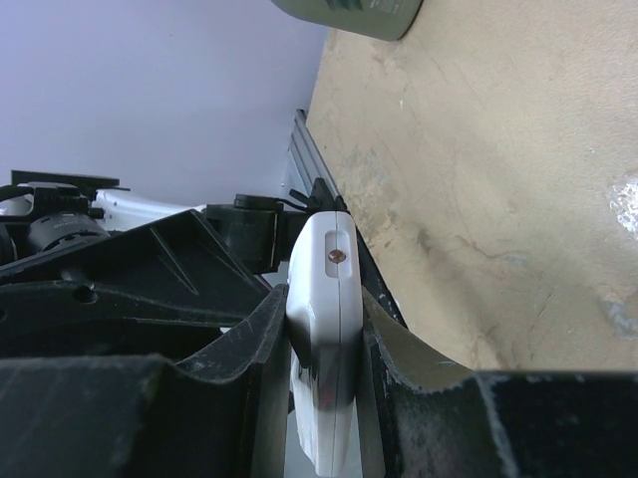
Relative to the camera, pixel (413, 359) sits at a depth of 7.9 cm.
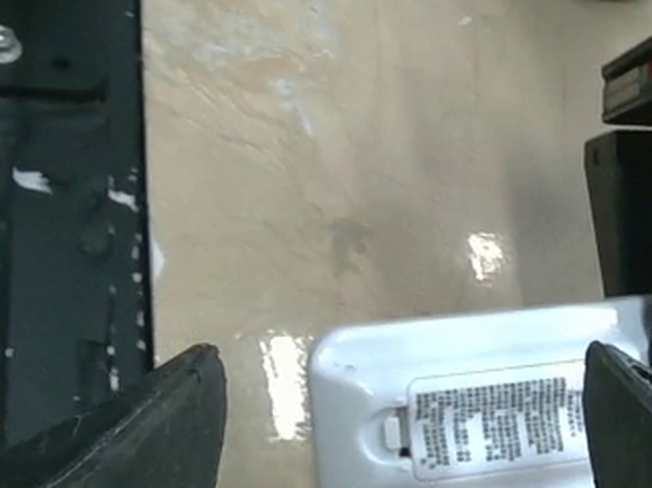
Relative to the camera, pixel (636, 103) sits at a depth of 19.8 cm.
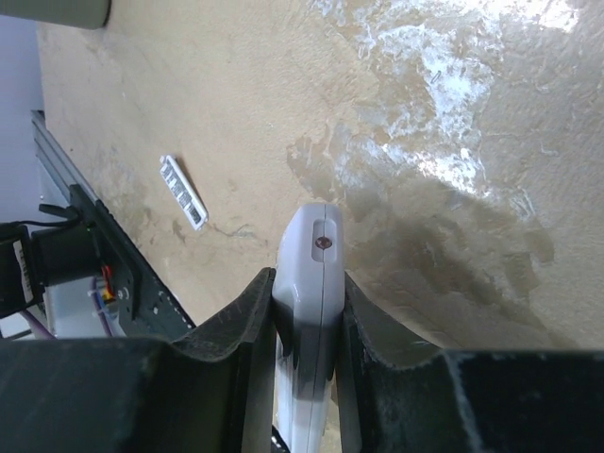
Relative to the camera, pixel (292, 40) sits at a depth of 17.5 cm.
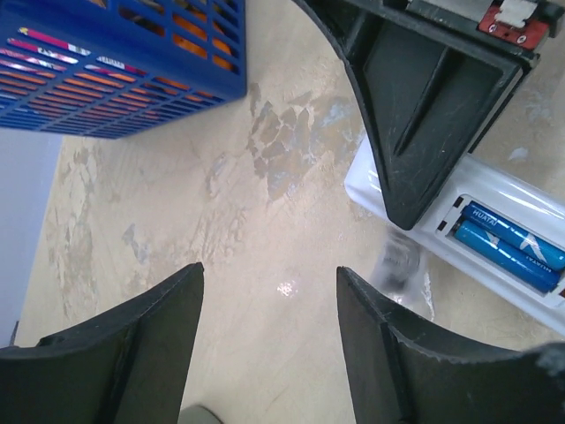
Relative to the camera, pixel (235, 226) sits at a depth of 33.1 cm.
